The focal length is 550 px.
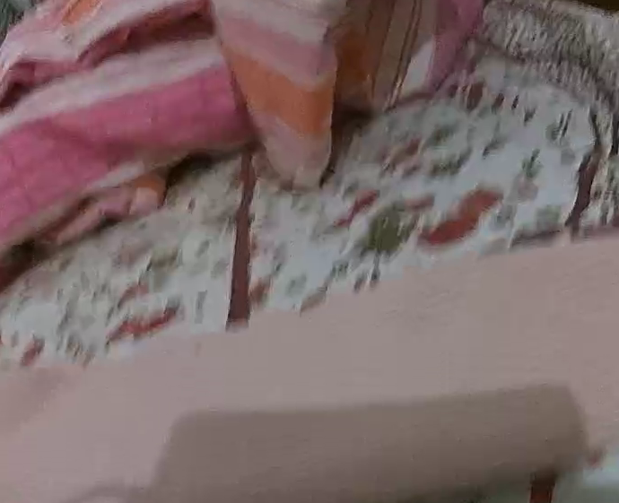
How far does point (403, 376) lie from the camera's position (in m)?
0.149

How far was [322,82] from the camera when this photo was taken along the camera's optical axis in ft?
0.880

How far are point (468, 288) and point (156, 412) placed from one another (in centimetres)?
11.4

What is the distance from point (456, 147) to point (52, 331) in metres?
0.244

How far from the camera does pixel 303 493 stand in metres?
0.126

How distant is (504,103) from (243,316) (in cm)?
18.7

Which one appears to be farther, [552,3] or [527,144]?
[552,3]

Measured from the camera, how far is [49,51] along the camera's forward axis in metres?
0.370

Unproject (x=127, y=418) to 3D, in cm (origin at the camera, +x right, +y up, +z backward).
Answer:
(-6.7, -5.8, -18.7)

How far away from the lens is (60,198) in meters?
0.395

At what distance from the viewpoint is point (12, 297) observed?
0.399 metres

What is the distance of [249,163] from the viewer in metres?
0.417

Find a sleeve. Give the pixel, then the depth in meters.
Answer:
[304,361], 0.176 meters

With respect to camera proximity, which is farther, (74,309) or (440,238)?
(74,309)

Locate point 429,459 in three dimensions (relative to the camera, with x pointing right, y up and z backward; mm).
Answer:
(28, -48, -120)

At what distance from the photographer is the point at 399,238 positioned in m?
0.222

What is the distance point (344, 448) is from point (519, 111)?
0.211 meters

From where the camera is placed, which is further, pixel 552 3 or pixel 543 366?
pixel 552 3
